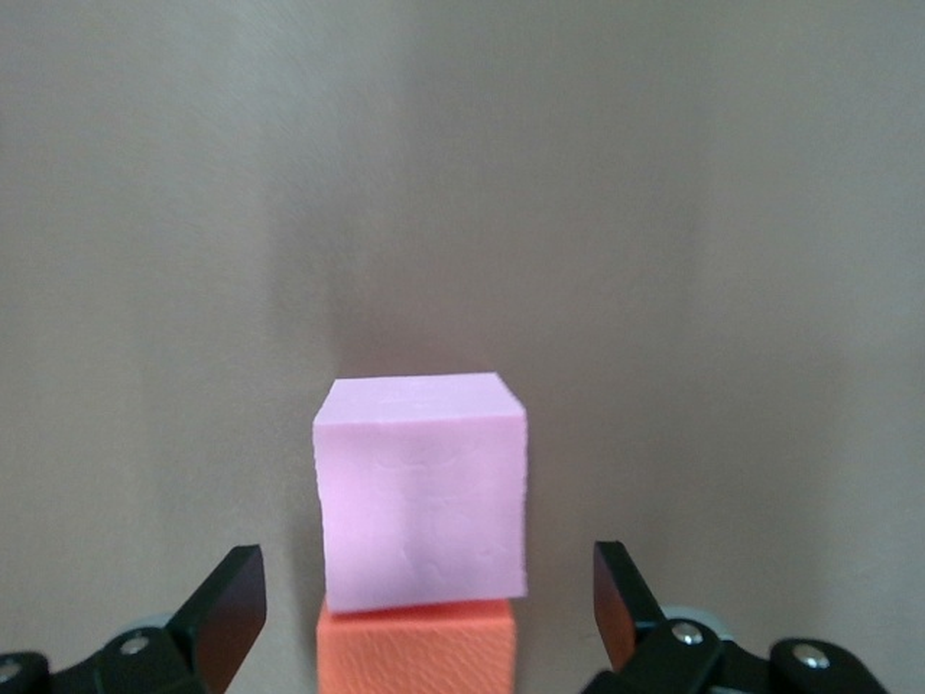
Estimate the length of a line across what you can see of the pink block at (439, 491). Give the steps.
Real size ≈ 5.9 cm
Edge pixels: (320, 496), (525, 488)
Size in pixels = √((525 − 320)² + (496 − 488)²) = 205 px
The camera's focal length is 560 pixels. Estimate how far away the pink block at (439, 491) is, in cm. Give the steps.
Distance = focal length × real size ÷ size in pixels = 560 × 5.9 ÷ 205 = 16.1 cm
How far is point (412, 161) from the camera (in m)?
0.205
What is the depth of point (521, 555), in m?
0.167
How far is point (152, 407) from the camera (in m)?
0.208
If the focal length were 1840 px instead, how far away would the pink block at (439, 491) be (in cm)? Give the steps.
Distance = focal length × real size ÷ size in pixels = 1840 × 5.9 ÷ 205 = 53.0 cm
